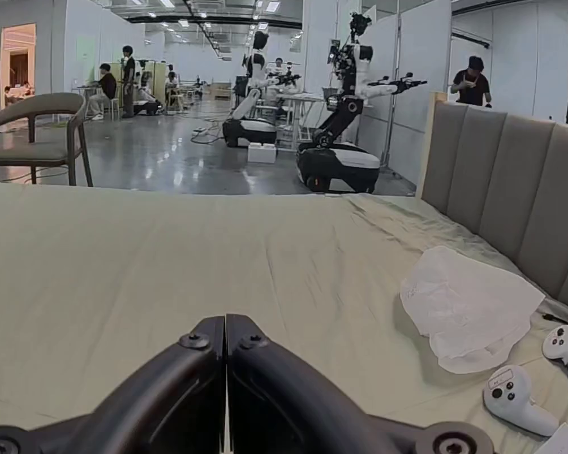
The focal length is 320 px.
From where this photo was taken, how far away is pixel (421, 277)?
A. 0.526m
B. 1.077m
A
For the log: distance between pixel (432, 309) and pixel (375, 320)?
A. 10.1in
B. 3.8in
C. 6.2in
B
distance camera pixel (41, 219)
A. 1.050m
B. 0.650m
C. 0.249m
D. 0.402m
B
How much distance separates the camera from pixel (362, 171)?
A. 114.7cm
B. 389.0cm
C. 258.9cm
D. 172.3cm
C
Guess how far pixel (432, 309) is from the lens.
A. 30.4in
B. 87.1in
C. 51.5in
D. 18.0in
D
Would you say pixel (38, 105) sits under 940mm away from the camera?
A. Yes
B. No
B
